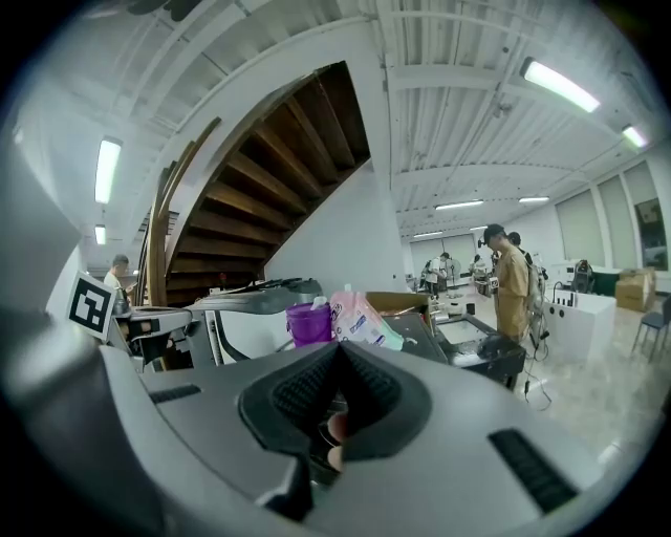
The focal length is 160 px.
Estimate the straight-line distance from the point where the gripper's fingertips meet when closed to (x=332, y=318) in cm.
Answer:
42.9

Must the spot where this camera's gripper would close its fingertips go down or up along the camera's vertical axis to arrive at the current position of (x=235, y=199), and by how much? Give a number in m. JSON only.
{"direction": "up", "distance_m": 0.584}

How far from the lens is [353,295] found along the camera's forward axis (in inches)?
20.00

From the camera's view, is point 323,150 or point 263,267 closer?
point 323,150

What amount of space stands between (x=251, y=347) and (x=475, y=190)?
175.06 inches

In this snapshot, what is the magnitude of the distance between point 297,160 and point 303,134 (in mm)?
275

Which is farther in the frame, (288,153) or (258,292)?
(288,153)

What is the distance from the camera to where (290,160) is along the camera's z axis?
3.737 ft

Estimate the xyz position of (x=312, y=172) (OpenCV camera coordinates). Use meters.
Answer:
(-0.312, -0.992, 1.526)

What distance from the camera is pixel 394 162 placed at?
65.11 inches

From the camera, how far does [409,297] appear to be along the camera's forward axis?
1.184m

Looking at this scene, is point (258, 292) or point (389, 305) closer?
point (258, 292)

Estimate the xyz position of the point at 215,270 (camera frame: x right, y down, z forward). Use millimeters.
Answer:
(-1381, 55, 1440)

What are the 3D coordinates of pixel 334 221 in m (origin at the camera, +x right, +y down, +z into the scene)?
(-0.086, -0.523, 1.856)

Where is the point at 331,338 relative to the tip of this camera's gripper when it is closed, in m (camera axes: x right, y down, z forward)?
(-0.029, 0.203, 0.410)

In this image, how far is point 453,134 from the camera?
1.320 m

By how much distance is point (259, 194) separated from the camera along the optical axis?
1.275 meters

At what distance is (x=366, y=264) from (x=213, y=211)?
1.625 m

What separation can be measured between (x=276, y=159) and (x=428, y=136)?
68.35 inches

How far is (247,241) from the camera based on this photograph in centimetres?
167.9

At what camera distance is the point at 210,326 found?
2.095 feet

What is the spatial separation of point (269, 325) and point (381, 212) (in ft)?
5.353

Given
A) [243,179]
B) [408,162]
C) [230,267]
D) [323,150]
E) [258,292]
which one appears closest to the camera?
[258,292]

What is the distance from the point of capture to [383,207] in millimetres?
1774

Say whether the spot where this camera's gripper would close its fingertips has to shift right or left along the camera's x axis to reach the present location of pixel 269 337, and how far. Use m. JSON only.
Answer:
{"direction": "left", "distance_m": 0.350}

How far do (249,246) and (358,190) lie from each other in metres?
1.487

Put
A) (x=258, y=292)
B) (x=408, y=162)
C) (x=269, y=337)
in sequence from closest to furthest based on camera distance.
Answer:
(x=269, y=337) → (x=258, y=292) → (x=408, y=162)
